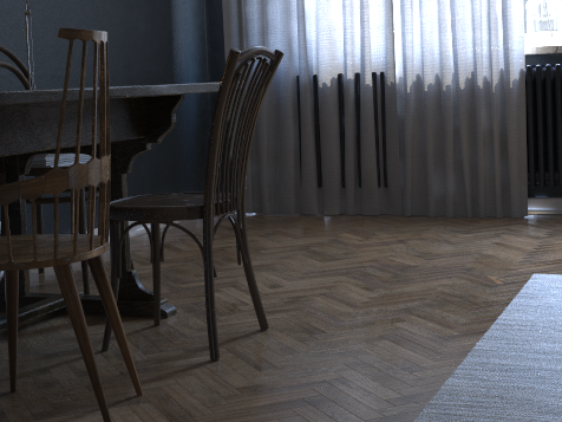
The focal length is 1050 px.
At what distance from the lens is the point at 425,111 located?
17.1 feet

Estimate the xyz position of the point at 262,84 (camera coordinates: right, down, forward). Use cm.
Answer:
(-5, -35, 290)

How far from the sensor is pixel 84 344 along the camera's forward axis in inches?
88.0

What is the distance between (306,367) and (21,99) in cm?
98

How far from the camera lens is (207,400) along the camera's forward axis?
7.99 ft

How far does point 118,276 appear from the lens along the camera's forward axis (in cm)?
290

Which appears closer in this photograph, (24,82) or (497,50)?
(24,82)

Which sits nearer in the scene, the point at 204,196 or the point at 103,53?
the point at 103,53

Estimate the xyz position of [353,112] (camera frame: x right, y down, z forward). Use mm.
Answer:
(377, -509, 5416)

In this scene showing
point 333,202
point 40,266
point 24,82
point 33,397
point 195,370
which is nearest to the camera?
point 40,266

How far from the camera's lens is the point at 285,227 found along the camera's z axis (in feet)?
16.9

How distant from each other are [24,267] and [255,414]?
0.59m

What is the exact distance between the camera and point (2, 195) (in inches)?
83.6

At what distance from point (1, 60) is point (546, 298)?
2167 millimetres

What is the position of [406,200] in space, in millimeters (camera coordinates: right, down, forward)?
(637, -55, 5314)

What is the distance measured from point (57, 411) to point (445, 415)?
864 millimetres

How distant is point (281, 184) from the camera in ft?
18.4

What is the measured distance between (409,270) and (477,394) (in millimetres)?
1542

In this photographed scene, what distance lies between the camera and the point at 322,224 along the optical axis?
17.1ft

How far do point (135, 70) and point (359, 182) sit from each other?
130 cm

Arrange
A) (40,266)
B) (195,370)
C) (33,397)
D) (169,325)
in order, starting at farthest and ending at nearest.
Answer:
(169,325)
(195,370)
(33,397)
(40,266)

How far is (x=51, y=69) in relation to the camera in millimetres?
4481

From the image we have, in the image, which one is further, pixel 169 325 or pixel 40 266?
pixel 169 325
